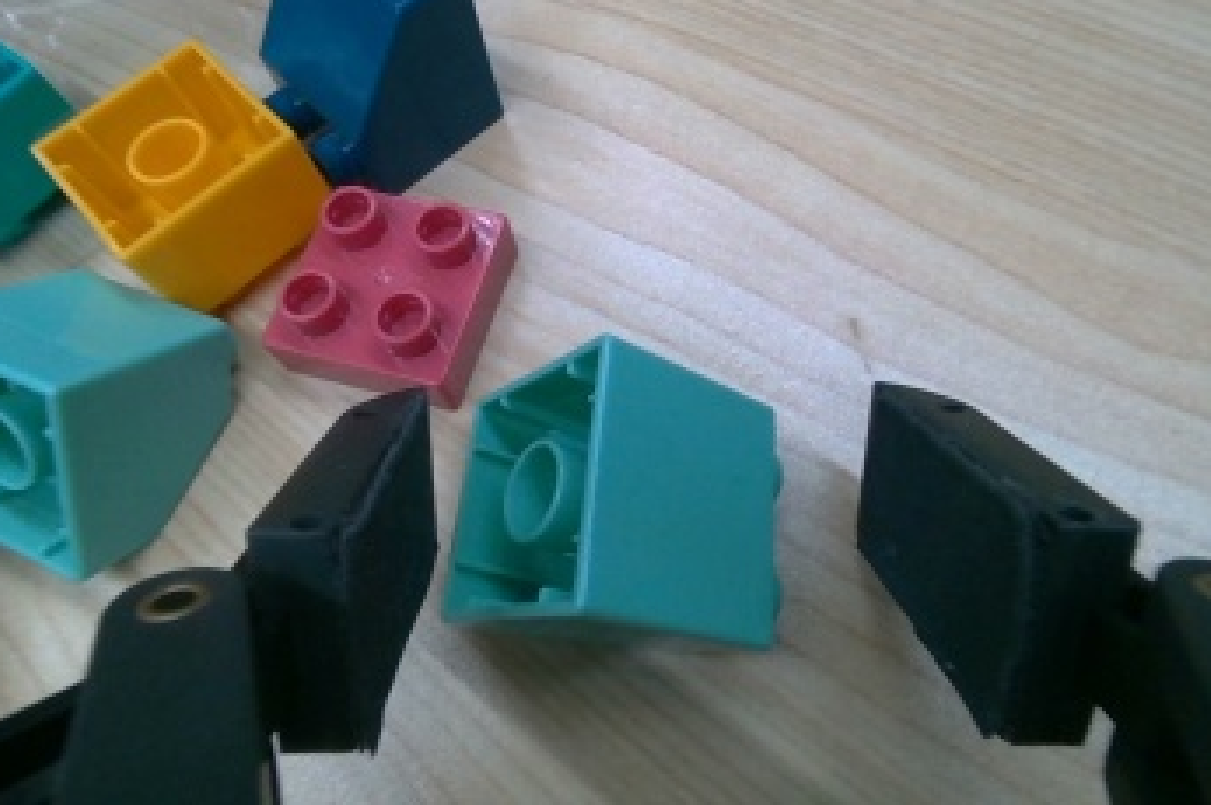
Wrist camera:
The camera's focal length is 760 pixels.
**Toward the yellow-orange block seen at x=176, y=176: must the dark blue sloped block seen at x=376, y=61 shift left or right in the frame?
(a) left
(b) right**
(a)

**Against the dark blue sloped block seen at x=376, y=61, is the teal sloped block seen at x=624, y=491 positioned right or left in this shot?
(a) right
(b) left**
(a)

**Is the yellow-orange block seen at x=176, y=176 positioned on the right or on the left of the pink studded block seen at x=393, y=295, as seen in the image?
(a) right
(b) left**
(b)

**Is a gripper opening of 2.1 cm too small to fit around the teal sloped block seen at x=624, y=491?
(a) Yes
(b) No**
(a)

**Against the teal sloped block seen at x=624, y=491 as a reference, what is the depth of the dark blue sloped block seen at x=376, y=61 relative to the camera? Select farther or closer.
(a) farther
(b) closer**
(a)

